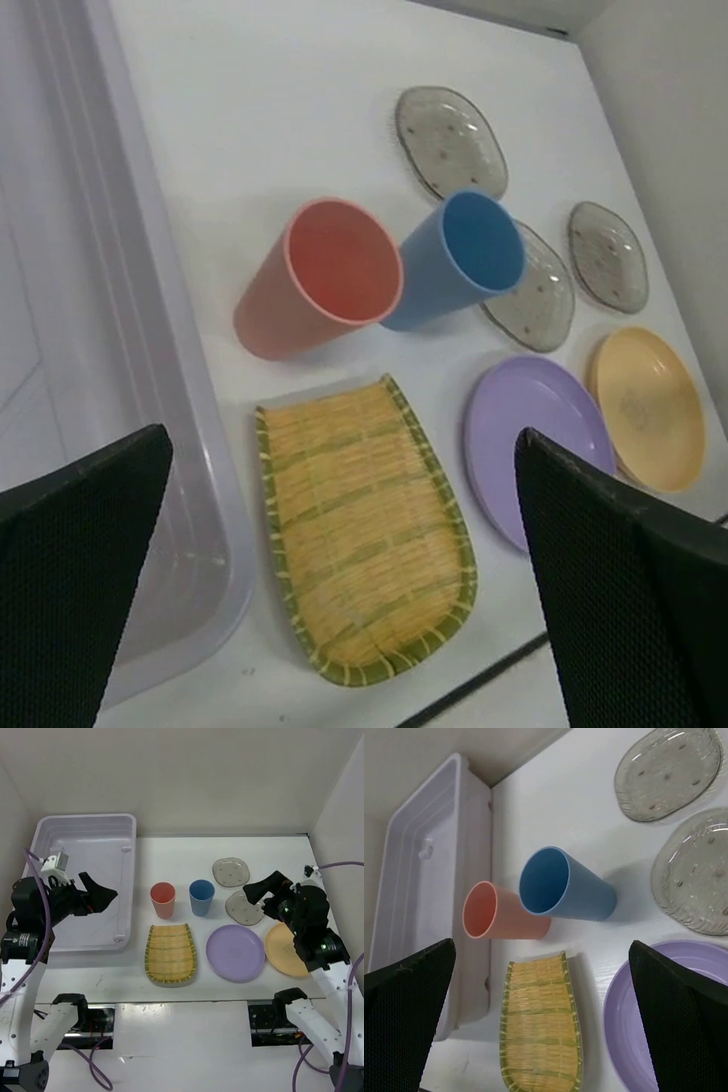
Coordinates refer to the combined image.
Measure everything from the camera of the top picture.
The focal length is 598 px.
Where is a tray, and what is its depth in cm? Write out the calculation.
Position in the image: (362, 546)
Edges: (332, 393), (402, 673)
Size in the image = sqrt((402 - 332)^2 + (673 - 393)^2) = 289 px
Actual size ≈ 20.9 cm
Depth = focal length * actual size / size in the image = 598 * 20.9 / 289 = 43.2 cm
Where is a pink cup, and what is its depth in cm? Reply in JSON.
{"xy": [325, 276], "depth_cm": 45.6}
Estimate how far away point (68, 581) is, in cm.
9.8
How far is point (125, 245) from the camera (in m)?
0.351
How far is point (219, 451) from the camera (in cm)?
31.7
